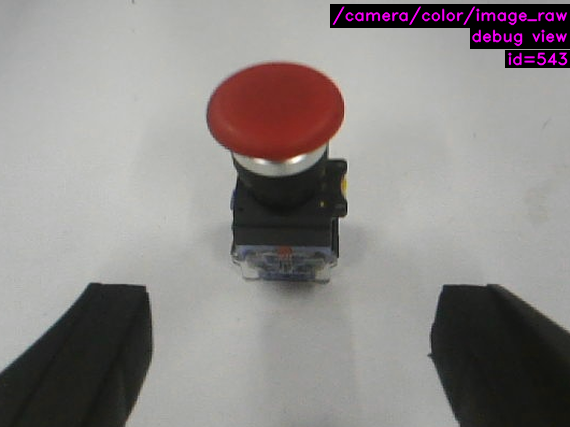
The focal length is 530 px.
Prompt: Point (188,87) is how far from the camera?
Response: around 260mm

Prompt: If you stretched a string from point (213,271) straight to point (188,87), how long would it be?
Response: around 106mm

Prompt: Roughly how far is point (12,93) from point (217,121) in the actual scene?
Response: around 177mm

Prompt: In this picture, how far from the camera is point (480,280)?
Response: around 194mm

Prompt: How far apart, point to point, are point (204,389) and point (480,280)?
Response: around 103mm

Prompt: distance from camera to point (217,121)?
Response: around 138mm

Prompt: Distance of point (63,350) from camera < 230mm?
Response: yes

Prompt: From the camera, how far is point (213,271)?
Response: around 198mm

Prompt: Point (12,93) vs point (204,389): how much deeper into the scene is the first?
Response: around 93mm

